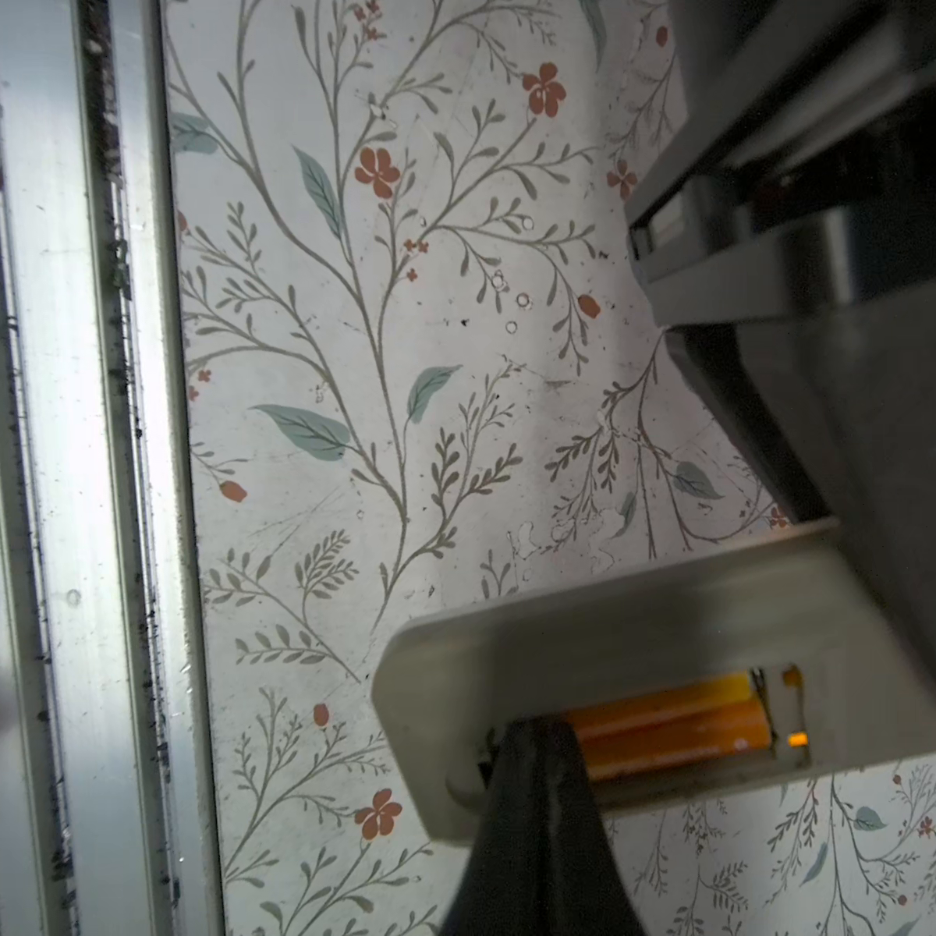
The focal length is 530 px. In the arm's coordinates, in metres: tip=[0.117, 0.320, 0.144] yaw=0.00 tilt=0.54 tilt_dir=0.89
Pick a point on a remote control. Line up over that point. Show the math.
Remote control: pixel (608, 640)
Spot straight below the gripper: (423, 570)
Gap right in the picture: about 0.010 m
Gap up in the picture: about 0.021 m (measured in the arm's xy plane; from this camera angle, the point appears below the landing spot)
Picture right, in the arm's axes = (cos(yaw), sin(yaw)) = (cos(0.00), sin(0.00)) = (1.000, 0.000)
Picture up, in the arm's axes = (-sin(yaw), cos(yaw)) = (0.000, 1.000)
Move = gap right * picture right + gap up * picture up = 0.010 * (1.000, 0.000) + 0.021 * (0.000, 1.000) = (0.010, 0.021) m
New position = tip + move = (0.117, 0.320) + (0.010, 0.021) = (0.127, 0.341) m
Distance to move = sqrt(0.010^2 + 0.021^2) = 0.023 m
Lined up before moving (within 0.02 m)? 0.023 >= 0.02, so no
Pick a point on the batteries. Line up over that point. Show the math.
Batteries: pixel (669, 726)
Spot straight below the gripper: (423, 570)
Gap right in the picture: about 0.021 m
Gap up in the picture: about 0.006 m (measured in the arm's xy plane; from this camera angle, the point appears below the landing spot)
Picture right, in the arm's axes = (cos(yaw), sin(yaw)) = (cos(0.00), sin(0.00)) = (1.000, 0.000)
Picture up, in the arm's axes = (-sin(yaw), cos(yaw)) = (0.000, 1.000)
Move = gap right * picture right + gap up * picture up = 0.021 * (1.000, 0.000) + 0.006 * (0.000, 1.000) = (0.021, 0.006) m
New position = tip + move = (0.117, 0.320) + (0.021, 0.006) = (0.138, 0.326) m
Distance to move = sqrt(0.021^2 + 0.006^2) = 0.022 m
Lined up before moving (within 0.02 m)? 0.022 >= 0.02, so no
